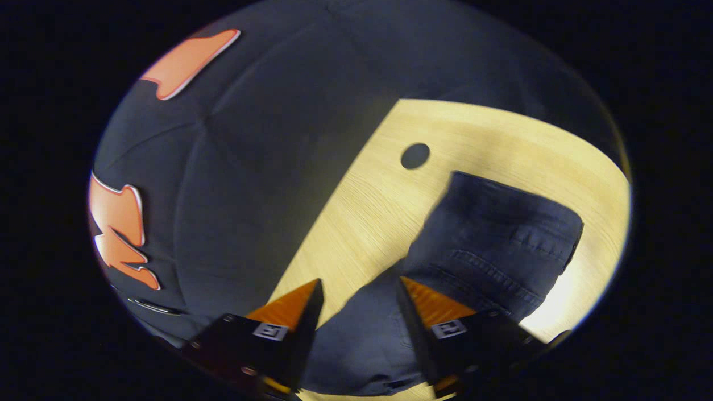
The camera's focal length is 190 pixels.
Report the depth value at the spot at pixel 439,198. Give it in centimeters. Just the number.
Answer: 23.2
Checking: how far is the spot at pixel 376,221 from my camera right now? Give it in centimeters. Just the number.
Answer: 30.1
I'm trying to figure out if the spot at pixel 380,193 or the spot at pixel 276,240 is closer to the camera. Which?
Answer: spot at pixel 380,193
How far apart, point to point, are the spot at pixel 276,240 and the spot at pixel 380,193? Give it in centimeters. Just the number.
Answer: 27.4
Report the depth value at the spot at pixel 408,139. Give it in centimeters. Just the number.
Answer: 31.9
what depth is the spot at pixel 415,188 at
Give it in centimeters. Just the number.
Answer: 26.8
